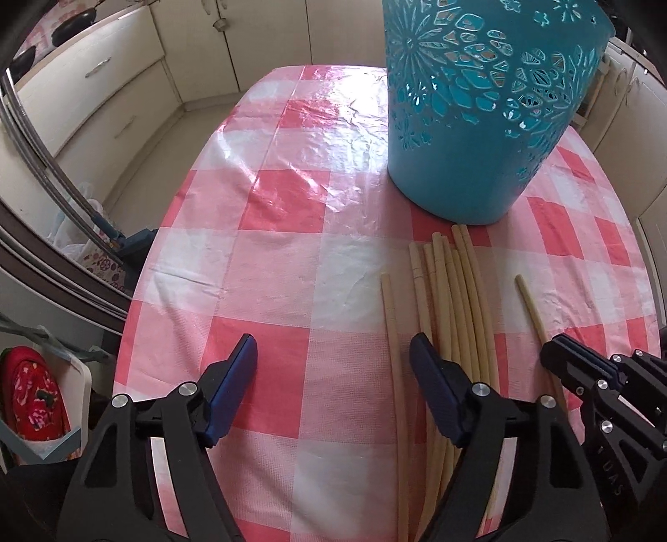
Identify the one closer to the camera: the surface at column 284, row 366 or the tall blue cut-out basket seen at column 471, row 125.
tall blue cut-out basket seen at column 471, row 125

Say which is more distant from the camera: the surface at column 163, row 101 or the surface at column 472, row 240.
surface at column 163, row 101

